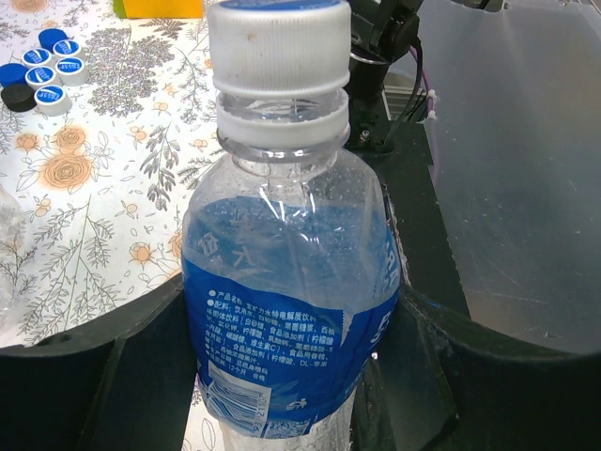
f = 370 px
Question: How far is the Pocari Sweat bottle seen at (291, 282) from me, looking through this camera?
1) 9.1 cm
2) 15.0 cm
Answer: 1

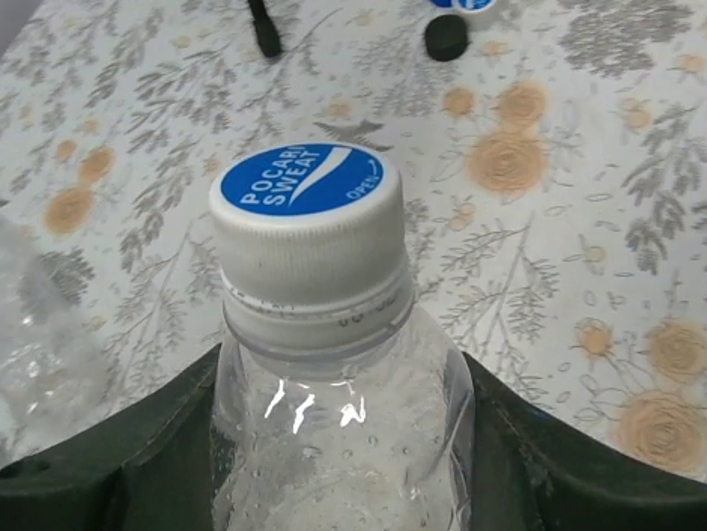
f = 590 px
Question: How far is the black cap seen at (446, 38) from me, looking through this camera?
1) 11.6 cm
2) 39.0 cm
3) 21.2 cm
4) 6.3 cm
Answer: 2

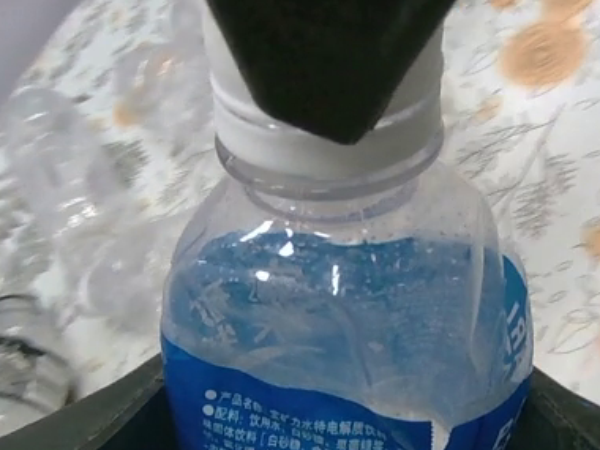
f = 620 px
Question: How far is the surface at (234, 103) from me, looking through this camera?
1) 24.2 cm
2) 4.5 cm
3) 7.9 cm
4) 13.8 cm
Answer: 3

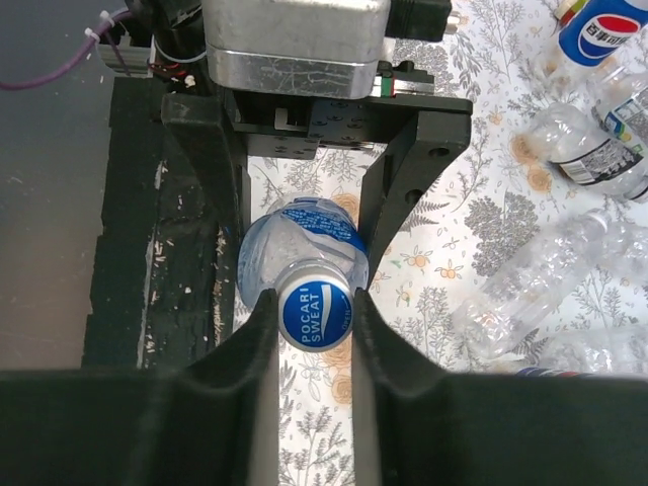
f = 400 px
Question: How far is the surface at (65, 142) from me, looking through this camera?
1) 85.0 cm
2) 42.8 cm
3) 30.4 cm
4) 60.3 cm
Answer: 2

